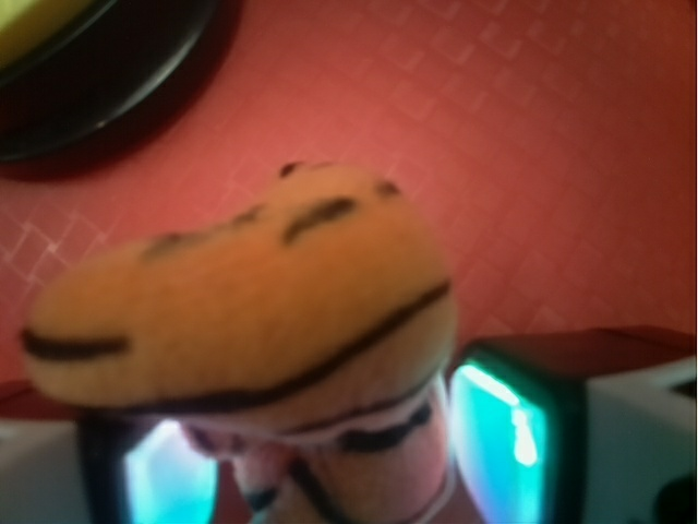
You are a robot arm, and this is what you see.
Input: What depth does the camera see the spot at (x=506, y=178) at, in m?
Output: roughly 0.08 meters
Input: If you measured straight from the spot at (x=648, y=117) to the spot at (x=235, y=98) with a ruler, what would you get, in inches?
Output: roughly 4 inches
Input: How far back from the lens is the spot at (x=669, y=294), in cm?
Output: roughly 7 centimeters
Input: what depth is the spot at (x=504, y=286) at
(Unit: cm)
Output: roughly 7 centimeters
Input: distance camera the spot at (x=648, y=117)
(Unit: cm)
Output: roughly 8 centimeters
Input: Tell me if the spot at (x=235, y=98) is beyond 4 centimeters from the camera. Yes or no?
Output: yes
